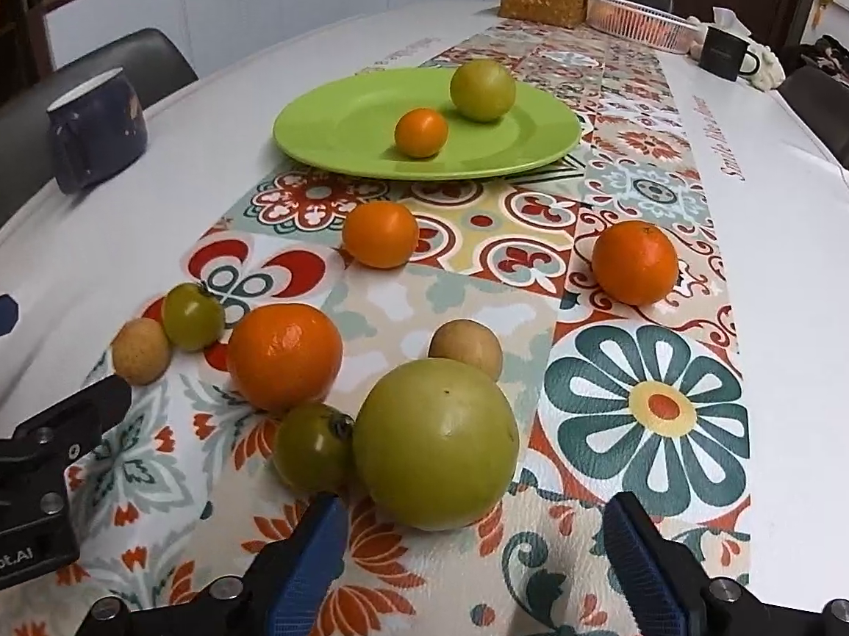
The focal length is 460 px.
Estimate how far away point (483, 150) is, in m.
0.272
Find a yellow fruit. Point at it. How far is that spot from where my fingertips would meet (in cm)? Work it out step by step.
Where the fingertips would meet: pixel (478, 500), depth: about 12.9 cm
Yellow fruit: pixel (466, 341), depth: about 14.9 cm
Ahead = object depth - fingertip depth = 14.9 - 12.9 = 2.0 cm
Right of the fingertips: about -0.4 cm
Down from the fingertips: about -4.7 cm
Straight-line distance = sqrt(ahead^2 + right^2 + down^2) = sqrt(2.0^2 + (-0.4)^2 + (-4.7)^2) = 5.1 cm
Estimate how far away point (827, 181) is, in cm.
38.2
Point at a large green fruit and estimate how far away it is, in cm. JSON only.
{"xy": [433, 427], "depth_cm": 11.2}
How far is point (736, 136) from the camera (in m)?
0.395
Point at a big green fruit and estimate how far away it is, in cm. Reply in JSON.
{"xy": [482, 89], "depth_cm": 27.1}
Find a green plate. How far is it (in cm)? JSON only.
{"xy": [339, 125], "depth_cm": 28.6}
